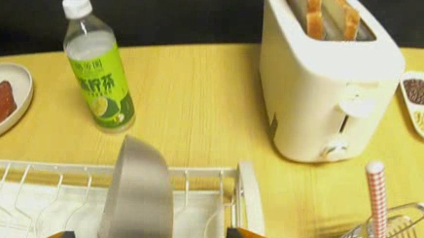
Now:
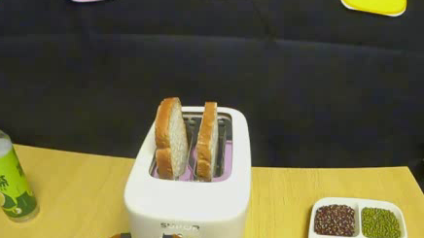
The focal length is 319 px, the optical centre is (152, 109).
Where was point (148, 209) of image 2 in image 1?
[324, 71]
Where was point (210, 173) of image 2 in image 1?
[355, 36]
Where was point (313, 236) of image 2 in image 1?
[410, 106]
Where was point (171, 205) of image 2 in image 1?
[343, 66]
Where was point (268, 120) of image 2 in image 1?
hidden
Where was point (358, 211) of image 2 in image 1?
out of view
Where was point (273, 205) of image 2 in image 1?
hidden
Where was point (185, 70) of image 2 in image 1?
out of view
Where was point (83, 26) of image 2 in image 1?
out of view
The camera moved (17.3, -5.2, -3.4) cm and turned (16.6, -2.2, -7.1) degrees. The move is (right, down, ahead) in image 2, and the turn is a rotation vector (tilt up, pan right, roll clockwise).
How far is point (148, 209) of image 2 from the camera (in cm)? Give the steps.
In image 1: (324, 71)
Lens distortion: too large to triangulate
Depth ≈ 27.7 cm
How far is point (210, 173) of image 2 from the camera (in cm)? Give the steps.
In image 1: (355, 36)
Lens distortion: too large to triangulate
Depth ≈ 31.4 cm
